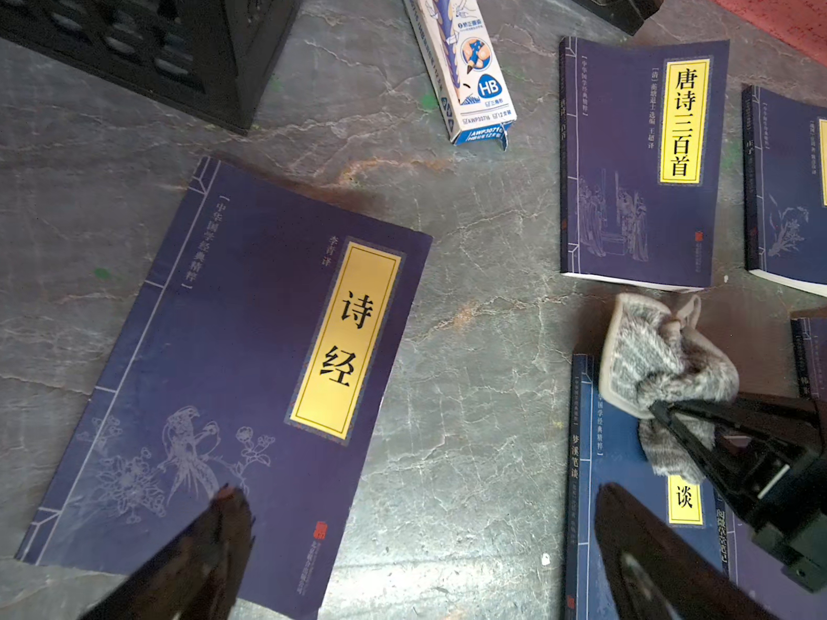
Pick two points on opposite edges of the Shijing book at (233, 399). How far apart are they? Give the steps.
Real size ≈ 12.6 cm
Edges: (110, 356), (368, 447)
Size in the image = √((368 − 110)² + (447 − 356)²) = 274 px
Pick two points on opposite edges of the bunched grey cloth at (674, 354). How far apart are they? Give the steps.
Real size ≈ 12.2 cm
Edges: (647, 460), (689, 296)
Size in the image = √((689 − 647)² + (460 − 296)²) = 169 px
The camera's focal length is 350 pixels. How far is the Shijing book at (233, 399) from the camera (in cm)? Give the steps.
Distance from the camera = focal length × real size / size in the image = 350 × 12.6 / 274 = 16.1 cm
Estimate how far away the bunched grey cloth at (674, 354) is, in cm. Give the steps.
Distance from the camera = focal length × real size / size in the image = 350 × 12.2 / 169 = 25.3 cm
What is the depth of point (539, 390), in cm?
25.0
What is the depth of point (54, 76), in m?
0.18
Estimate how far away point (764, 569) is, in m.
0.29
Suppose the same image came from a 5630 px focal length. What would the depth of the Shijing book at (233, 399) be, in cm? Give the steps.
Distance from the camera = focal length × real size / size in the image = 5630 × 12.6 / 274 = 258.9 cm
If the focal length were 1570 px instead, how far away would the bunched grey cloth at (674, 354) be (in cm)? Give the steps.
Distance from the camera = focal length × real size / size in the image = 1570 × 12.2 / 169 = 113.3 cm
